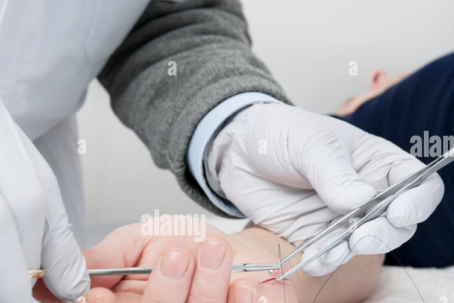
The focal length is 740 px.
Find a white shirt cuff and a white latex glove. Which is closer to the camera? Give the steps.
White shirt cuff: pixel (210, 133), depth ≈ 52.8 cm
White latex glove: pixel (316, 179), depth ≈ 44.2 cm
Comparison: 44.2 < 52.8
Closer to the camera: white latex glove
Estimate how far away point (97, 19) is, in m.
0.52
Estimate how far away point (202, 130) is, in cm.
53.5
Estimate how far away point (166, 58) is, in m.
0.57
